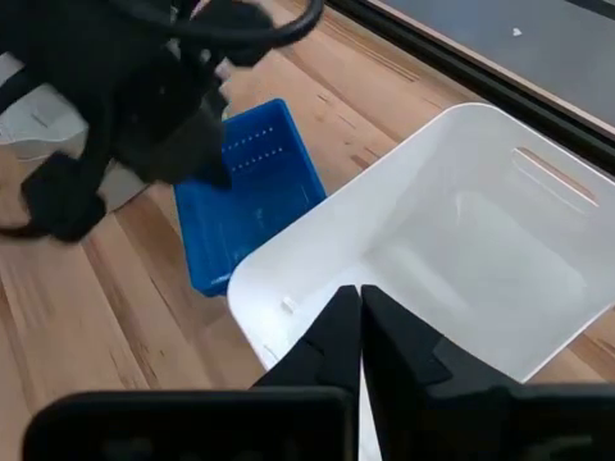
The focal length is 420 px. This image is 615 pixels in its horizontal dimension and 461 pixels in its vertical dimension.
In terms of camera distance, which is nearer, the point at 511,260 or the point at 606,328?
the point at 606,328

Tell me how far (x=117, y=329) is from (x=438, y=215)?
30.5 cm

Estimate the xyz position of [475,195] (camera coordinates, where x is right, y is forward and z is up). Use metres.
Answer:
(0.145, 0.351, 0.030)

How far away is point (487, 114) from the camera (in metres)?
0.259

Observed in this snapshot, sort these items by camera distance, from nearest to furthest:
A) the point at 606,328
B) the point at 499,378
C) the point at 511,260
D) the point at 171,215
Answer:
the point at 499,378 → the point at 606,328 → the point at 511,260 → the point at 171,215

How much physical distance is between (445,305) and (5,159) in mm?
560

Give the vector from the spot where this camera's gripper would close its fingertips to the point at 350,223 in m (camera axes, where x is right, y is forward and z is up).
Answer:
(0.015, 0.171, 0.023)

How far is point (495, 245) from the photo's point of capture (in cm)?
33.2

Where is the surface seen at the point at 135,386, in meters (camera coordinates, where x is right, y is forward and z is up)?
(-0.143, 0.349, -0.130)

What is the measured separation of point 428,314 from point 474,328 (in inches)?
1.37

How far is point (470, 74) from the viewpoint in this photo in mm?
417

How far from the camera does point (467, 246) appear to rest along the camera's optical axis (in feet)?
1.110

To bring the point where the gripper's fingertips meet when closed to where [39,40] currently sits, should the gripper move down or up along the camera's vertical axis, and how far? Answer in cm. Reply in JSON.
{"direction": "up", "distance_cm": 10.7}

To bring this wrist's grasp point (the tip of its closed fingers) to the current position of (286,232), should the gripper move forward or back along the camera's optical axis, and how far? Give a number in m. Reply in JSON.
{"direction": "forward", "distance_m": 0.124}

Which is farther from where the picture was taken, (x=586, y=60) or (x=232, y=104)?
(x=586, y=60)

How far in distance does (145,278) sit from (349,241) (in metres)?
0.212

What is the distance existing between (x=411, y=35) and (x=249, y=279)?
1.227 ft

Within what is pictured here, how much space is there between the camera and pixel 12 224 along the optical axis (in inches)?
18.77

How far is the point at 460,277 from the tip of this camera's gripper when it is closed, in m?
0.244

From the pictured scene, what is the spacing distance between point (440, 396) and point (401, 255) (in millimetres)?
301

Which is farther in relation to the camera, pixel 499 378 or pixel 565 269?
pixel 565 269

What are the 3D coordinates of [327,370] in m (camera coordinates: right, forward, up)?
(0.003, 0.062, -0.021)

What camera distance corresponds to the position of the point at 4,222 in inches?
19.00

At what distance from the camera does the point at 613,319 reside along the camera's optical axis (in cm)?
28.4

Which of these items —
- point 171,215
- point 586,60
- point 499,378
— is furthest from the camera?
point 586,60

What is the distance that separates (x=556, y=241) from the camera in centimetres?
31.4

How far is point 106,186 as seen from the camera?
0.422 metres
